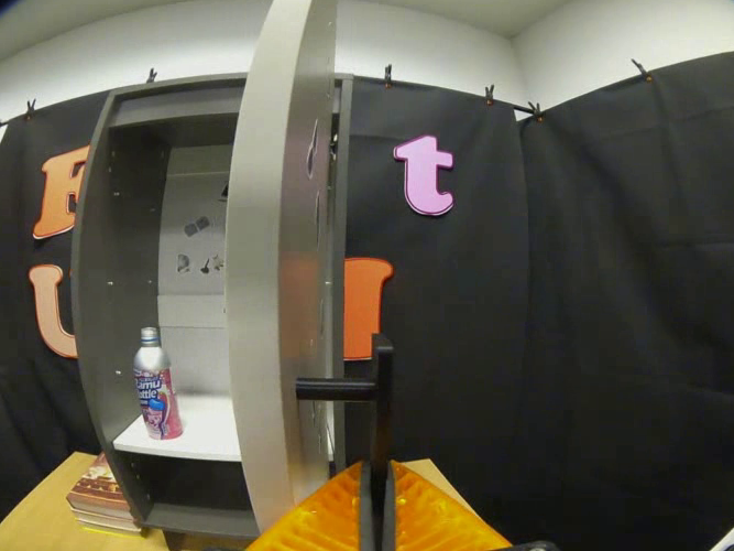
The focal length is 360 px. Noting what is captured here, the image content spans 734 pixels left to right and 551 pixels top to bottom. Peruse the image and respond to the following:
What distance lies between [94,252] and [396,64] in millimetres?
449

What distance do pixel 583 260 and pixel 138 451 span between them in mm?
353

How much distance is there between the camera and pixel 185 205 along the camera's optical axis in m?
0.20

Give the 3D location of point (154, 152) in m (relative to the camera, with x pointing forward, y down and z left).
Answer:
(0.177, -0.089, 0.131)

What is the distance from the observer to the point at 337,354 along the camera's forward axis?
0.436ft

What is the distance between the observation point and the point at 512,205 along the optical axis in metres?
0.32

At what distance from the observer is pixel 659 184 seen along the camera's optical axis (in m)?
0.19

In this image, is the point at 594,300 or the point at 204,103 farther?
the point at 594,300

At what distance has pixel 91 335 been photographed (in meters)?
0.12

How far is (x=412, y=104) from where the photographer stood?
0.29m

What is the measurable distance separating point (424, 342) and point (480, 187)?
6.69 inches

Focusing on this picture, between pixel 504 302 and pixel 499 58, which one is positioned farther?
pixel 499 58

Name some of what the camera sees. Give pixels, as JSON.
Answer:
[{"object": "cabinet door", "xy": [276, 229]}, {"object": "black door handle", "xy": [371, 389]}]

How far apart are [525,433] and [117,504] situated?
36.0 cm

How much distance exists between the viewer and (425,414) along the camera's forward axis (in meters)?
0.29

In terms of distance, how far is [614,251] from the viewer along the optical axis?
23.9 cm

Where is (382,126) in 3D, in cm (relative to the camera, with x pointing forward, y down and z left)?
(28.7, -15.2, -1.3)

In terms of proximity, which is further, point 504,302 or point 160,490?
point 504,302
